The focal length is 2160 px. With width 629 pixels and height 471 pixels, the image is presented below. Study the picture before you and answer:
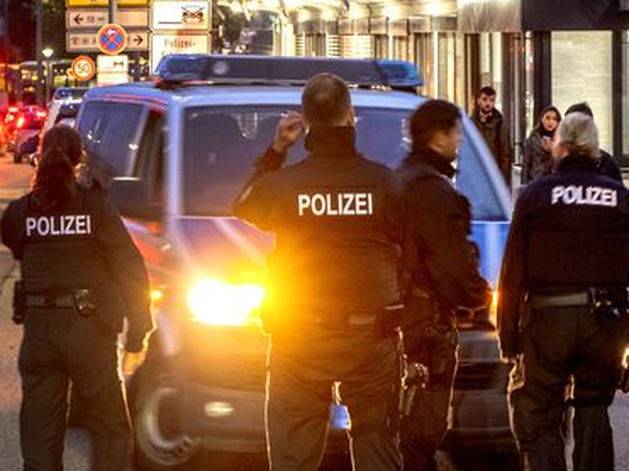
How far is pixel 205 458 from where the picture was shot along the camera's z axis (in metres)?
9.81

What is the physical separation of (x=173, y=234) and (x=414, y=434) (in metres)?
2.36

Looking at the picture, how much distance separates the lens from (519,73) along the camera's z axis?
39.5m

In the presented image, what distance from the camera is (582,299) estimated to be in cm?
837

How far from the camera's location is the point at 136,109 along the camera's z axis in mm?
11758

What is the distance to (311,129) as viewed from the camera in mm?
7390

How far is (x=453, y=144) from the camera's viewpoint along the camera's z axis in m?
8.22

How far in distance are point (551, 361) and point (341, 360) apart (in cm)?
143

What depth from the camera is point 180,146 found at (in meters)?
10.7

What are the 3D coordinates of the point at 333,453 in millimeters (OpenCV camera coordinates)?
(86, 1009, 10024)

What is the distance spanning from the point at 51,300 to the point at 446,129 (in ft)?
5.41

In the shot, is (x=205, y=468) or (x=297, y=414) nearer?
(x=297, y=414)

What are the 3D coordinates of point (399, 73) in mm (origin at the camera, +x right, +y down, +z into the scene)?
(470, -898, 11979)

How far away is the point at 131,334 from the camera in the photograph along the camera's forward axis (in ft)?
27.3

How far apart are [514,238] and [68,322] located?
69.4 inches

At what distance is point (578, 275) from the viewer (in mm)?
8346

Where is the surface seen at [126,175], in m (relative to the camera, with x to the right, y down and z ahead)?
(-1.00, -0.32, 11.48)

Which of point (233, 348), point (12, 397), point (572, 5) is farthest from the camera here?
point (572, 5)

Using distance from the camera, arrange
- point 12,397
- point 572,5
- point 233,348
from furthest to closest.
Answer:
point 572,5, point 12,397, point 233,348

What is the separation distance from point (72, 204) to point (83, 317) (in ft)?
1.45

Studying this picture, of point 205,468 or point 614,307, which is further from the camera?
point 205,468

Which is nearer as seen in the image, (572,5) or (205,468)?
(205,468)

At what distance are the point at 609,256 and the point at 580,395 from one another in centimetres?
56
